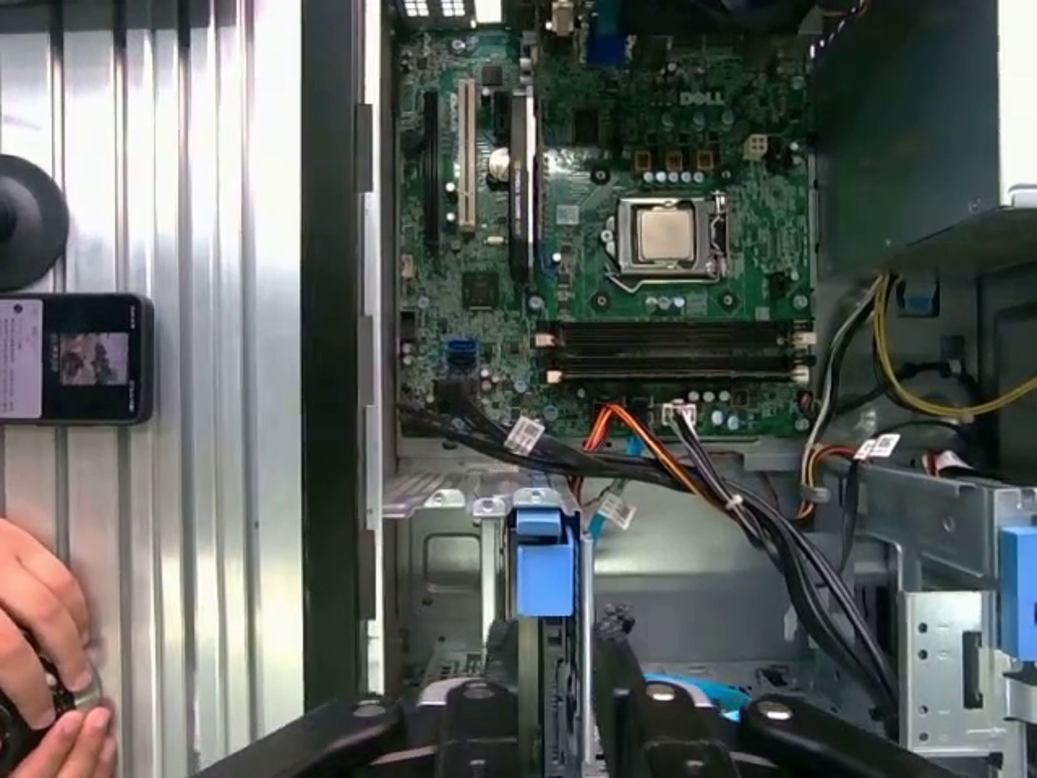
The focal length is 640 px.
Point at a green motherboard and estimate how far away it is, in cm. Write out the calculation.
Pixel: (689, 133)
Edges: (401, 232), (811, 236)
Size in pixels = √((811 - 401)² + (236 - 232)²) = 410 px
Actual size ≈ 24.4 cm
Depth = focal length × actual size / size in pixels = 640 × 24.4 / 410 = 38.1 cm
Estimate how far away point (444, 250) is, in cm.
37.8
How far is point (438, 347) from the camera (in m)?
0.377
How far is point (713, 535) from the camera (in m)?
0.395
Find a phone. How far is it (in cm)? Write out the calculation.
Pixel: (76, 352)
Edges: (76, 294), (76, 423)
Size in pixels = 423 - 294 = 129 px
Actual size ≈ 7.8 cm
Depth = focal length × actual size / size in pixels = 640 × 7.8 / 129 = 38.7 cm
